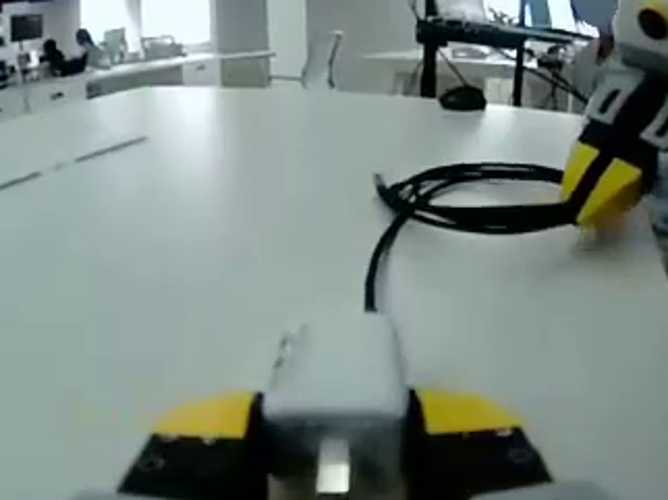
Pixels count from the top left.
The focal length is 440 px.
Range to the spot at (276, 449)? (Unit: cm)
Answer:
9.8 cm
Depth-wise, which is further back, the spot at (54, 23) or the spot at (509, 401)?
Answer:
the spot at (54, 23)
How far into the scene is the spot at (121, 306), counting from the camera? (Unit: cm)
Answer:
20.5 cm
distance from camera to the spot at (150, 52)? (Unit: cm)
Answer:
399.3 cm
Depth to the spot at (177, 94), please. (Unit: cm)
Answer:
94.3 cm
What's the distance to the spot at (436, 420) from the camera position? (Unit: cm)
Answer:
9.3 cm
